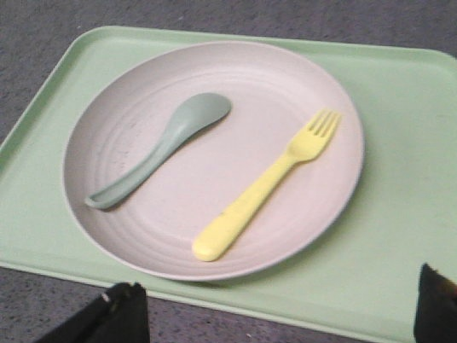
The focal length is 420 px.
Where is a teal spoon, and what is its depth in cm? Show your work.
Pixel: (162, 145)
Opposite edges: (88, 205), (221, 95)
Apparent size = √((221 - 88)² + (205 - 95)²) = 173 px
Real size ≈ 14.2 cm
Distance = focal length · real size / apparent size = 420 · 14.2 / 173 = 34.5 cm
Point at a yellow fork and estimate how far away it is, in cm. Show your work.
Pixel: (263, 183)
Opposite edges: (197, 258), (338, 112)
Apparent size = √((338 - 197)² + (258 - 112)²) = 203 px
Real size ≈ 16.0 cm
Distance = focal length · real size / apparent size = 420 · 16.0 / 203 = 33.1 cm
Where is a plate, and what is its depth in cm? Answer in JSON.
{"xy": [128, 128], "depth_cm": 36.1}
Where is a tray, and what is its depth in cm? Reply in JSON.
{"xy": [408, 171], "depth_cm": 32.6}
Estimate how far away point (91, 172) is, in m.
0.33
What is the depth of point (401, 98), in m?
0.37
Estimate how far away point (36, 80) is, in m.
0.41
